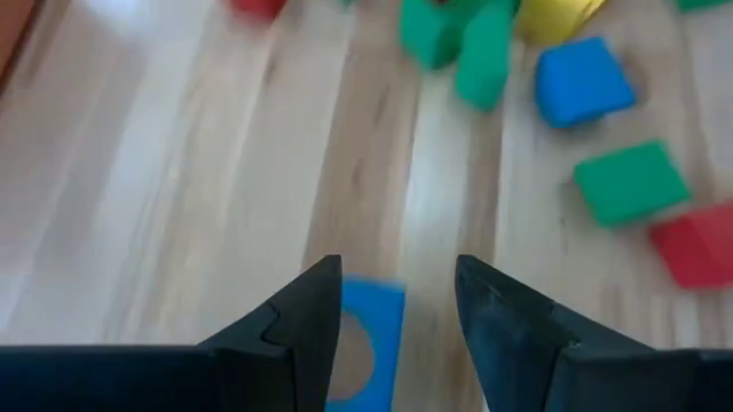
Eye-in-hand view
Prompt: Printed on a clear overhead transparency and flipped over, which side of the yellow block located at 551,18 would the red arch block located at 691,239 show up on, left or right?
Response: left

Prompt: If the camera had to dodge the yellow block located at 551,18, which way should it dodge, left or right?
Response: left

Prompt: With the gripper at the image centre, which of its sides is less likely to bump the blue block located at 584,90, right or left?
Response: left

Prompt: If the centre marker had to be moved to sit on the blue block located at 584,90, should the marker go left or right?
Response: right

